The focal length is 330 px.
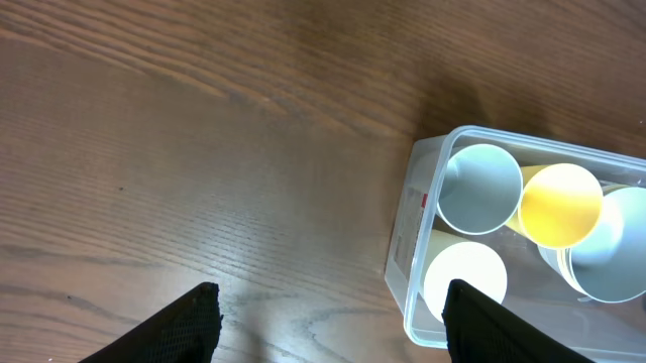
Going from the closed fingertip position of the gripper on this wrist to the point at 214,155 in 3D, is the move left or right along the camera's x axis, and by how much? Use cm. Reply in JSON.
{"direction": "left", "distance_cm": 11.0}

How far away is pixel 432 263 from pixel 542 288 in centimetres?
22.2

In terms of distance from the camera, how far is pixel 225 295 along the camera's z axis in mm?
346

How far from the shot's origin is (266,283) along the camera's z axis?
0.35m

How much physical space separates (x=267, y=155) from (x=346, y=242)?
125 millimetres

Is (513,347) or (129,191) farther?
(129,191)

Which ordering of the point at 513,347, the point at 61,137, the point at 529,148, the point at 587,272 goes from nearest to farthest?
the point at 513,347 < the point at 529,148 < the point at 61,137 < the point at 587,272

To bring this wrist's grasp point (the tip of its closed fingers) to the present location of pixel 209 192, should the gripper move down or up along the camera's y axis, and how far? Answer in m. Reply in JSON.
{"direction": "up", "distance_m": 0.023}

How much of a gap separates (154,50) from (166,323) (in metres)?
0.31

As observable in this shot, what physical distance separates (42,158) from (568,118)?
0.55 metres

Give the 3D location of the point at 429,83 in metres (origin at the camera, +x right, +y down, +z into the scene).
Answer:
(0.110, -0.104, 0.346)

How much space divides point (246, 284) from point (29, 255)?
0.690 ft

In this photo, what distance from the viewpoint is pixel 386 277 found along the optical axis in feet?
1.19

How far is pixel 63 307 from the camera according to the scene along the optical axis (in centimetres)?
32.6

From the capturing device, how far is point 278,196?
0.34m

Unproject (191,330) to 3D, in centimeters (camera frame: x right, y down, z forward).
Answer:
(-3.2, 3.5, 7.7)

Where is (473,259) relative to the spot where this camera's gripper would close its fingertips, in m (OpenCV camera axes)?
(0.127, 0.032, 0.182)

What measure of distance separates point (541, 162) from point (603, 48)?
18.8cm

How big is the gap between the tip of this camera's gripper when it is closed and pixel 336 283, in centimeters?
27.7

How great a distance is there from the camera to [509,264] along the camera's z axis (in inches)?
15.13

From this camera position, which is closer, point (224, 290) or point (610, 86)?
point (224, 290)

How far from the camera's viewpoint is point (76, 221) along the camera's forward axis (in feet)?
1.04

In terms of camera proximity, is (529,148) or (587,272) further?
(587,272)

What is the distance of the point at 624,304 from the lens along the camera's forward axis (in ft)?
1.36

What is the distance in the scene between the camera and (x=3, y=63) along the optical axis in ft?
0.96

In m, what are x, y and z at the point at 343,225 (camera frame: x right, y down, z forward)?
(0.019, 0.047, 0.353)

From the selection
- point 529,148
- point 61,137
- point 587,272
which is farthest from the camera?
point 587,272
